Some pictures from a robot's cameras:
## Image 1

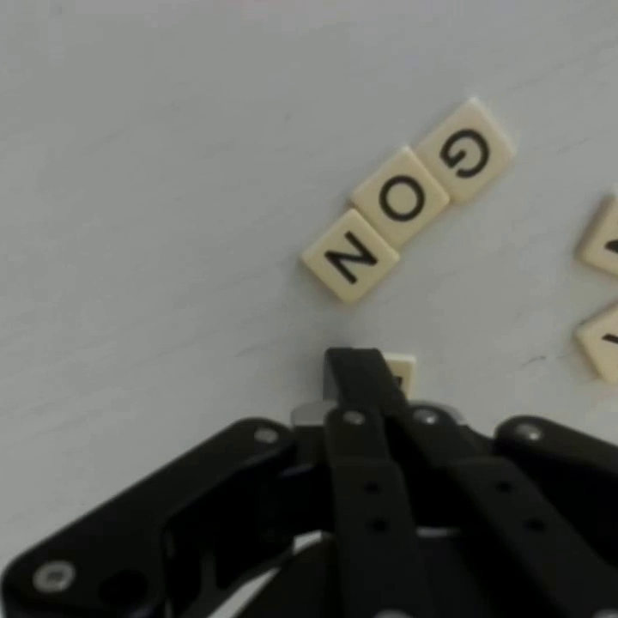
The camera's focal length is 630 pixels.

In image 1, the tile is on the right.
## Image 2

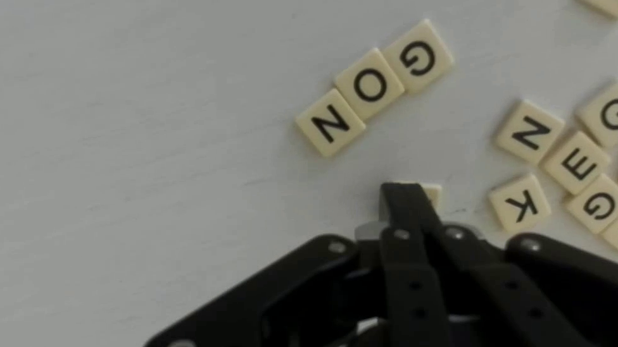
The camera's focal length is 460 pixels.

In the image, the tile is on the right.
